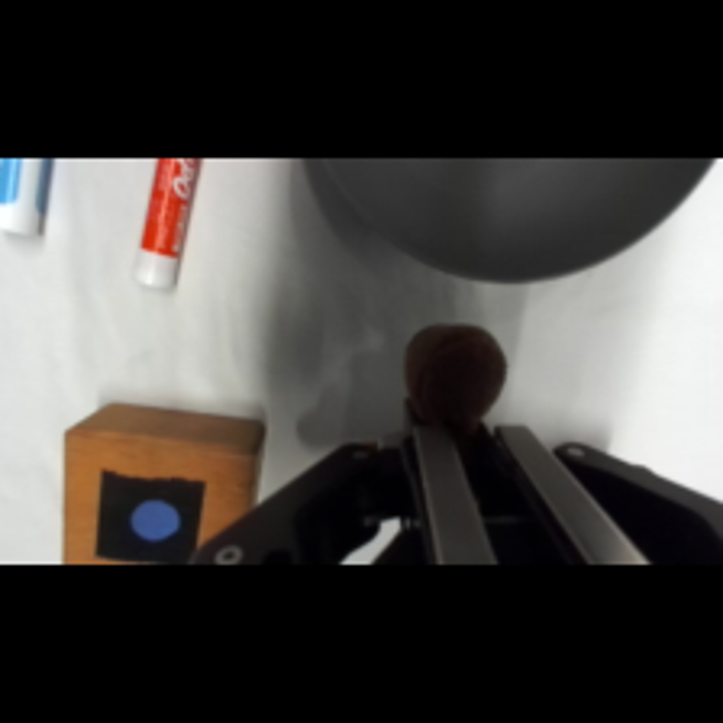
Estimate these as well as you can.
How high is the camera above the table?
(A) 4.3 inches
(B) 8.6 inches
(B)

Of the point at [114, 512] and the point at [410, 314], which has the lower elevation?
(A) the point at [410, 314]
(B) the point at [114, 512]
(A)

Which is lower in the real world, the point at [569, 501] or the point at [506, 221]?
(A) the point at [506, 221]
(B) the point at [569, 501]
(A)

